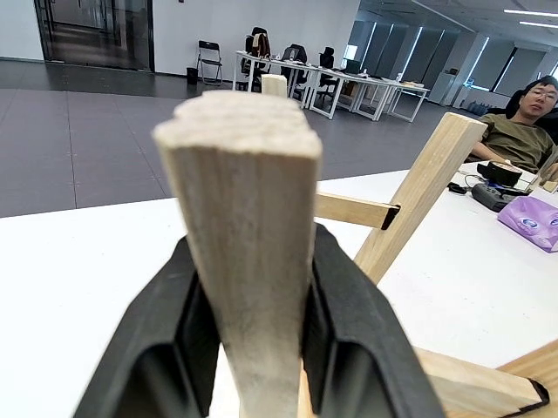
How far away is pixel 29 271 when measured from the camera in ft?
0.93

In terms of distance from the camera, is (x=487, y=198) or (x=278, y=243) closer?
(x=278, y=243)

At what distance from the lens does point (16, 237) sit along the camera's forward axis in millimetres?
317

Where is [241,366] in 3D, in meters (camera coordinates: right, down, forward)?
(-0.010, 0.042, 0.076)

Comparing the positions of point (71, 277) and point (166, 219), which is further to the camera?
point (166, 219)

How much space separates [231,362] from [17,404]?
0.23m

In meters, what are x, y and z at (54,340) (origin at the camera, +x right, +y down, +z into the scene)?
(-0.196, 0.107, 0.232)

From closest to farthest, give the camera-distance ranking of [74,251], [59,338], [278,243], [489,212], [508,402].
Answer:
[278,243] < [508,402] < [59,338] < [74,251] < [489,212]

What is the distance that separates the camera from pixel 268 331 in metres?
0.07

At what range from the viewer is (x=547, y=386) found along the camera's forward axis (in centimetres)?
13.0

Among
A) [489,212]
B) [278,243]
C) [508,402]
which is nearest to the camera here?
[278,243]

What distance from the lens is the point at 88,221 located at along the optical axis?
36.6 cm

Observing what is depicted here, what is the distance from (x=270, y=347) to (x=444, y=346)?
324mm

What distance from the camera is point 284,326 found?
0.07 meters

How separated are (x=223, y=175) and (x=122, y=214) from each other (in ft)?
1.34

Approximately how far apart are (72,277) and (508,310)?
57.1cm

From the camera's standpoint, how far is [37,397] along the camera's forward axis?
19.5cm

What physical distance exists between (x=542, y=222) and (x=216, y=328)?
0.82 metres

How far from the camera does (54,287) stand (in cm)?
27.4

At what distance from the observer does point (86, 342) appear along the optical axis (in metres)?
0.24

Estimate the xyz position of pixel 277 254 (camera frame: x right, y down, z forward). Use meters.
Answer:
(0.000, 0.007, 0.055)

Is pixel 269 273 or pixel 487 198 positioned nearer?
pixel 269 273
